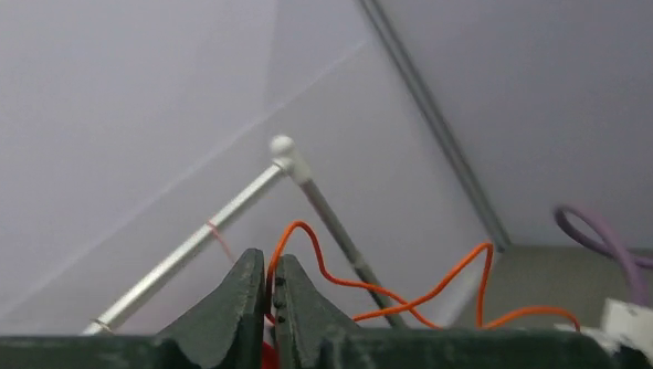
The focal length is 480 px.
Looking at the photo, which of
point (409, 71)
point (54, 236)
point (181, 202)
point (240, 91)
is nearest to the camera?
point (54, 236)

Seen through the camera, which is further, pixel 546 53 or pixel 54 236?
pixel 546 53

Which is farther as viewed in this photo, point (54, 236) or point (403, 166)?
point (403, 166)

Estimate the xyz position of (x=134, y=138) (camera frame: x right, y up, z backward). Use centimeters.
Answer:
(-29.9, 7.2, -71.7)

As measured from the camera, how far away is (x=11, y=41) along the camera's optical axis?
2.087 ft

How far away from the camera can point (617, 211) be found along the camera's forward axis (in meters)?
0.939

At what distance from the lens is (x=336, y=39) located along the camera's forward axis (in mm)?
960

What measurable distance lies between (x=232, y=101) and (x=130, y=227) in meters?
0.275

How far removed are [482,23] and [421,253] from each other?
456 millimetres

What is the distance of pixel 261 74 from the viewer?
857 millimetres

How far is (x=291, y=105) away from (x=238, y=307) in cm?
80.6

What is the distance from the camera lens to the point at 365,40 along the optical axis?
1000 millimetres

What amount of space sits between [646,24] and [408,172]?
0.455 m

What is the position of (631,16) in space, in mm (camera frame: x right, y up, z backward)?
(435, 241, -741)

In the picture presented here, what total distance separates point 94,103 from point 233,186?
0.837ft

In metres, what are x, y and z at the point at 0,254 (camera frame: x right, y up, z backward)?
(-0.444, -0.095, -0.600)

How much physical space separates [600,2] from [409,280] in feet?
1.874

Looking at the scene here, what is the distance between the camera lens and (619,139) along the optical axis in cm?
85.7

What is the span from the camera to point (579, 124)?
88.7 cm

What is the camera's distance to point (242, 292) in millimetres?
104

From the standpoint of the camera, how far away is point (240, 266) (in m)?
0.124

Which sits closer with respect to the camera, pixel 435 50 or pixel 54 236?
pixel 54 236

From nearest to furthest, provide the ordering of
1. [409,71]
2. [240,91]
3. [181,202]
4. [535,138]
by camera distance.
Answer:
1. [181,202]
2. [240,91]
3. [535,138]
4. [409,71]
